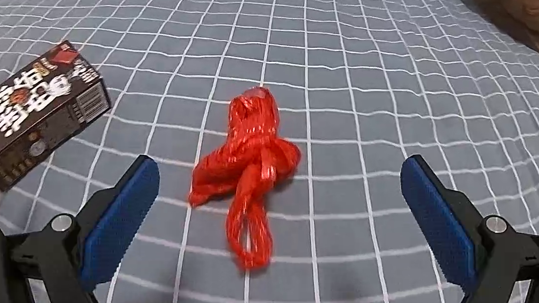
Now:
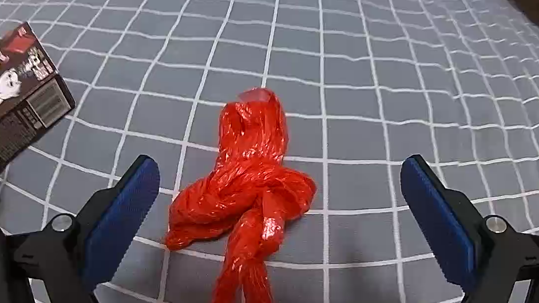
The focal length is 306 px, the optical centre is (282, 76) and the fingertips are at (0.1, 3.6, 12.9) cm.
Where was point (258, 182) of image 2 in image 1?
[258, 145]
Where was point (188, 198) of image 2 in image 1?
[207, 161]
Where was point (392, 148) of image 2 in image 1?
[362, 132]
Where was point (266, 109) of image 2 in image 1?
[262, 101]
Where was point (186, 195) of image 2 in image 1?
[206, 160]
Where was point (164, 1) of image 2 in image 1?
[177, 27]
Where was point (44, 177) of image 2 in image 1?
[86, 161]
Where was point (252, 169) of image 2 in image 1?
[253, 137]
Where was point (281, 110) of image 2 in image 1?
[275, 103]
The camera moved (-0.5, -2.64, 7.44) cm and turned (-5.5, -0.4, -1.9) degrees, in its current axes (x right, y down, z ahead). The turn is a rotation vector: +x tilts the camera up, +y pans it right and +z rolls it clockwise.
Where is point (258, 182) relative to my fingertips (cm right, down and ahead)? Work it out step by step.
In image 1: (258, 145)
Lens distortion: small
With the camera's turn undone = (258, 145) rotated by (5.5, 0.4, 1.9) degrees = (259, 114)
Shift in y = 114 - 182 = -68 px
Pixels from centre = 114 - 76 = 38 px
Depth = (focal length × move down - pixels from centre × move ahead) / shift = (306 × (-2.64) - 38 × 7.44) / (-68) = (-807.84 - 282.72) / (-68) = -1090.56 / (-68) = 16.0 cm
Right of the camera ≈ -1.3 cm
Down from the camera ≈ 5.8 cm
From the fingertips = (right, down, depth) - fingertips = (-1.3, 5.8, 16.0) - (0.1, 3.6, 12.9) = (-1.4, 2.2, 3.1) cm
Would the fingertips close on that exact spot? no
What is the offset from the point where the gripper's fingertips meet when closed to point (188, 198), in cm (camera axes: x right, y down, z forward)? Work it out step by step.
In image 1: (207, 161)
Lens distortion: too large to triangulate
Depth ≈ 15.5 cm
Right of the camera ≈ -5.2 cm
Down from the camera ≈ 6.8 cm
From the fingertips = (right, down, depth) - fingertips = (-5.2, 6.8, 15.5) - (0.1, 3.6, 12.9) = (-5.3, 3.2, 2.6) cm
Would the fingertips close on that exact spot? no
